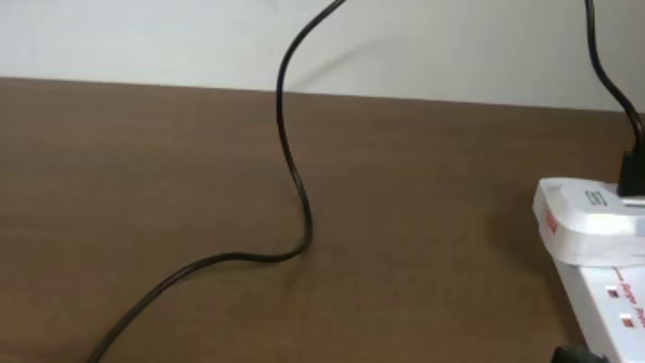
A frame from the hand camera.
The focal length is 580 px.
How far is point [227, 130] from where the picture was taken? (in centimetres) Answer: 55.2 centimetres.
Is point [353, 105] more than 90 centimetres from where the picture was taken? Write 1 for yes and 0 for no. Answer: 0
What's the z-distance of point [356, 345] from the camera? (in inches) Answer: 13.0 inches.
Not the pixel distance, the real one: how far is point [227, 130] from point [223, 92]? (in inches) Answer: 3.7 inches.
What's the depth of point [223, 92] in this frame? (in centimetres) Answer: 62.9 centimetres.
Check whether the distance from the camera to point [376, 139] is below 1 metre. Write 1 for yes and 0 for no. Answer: 1
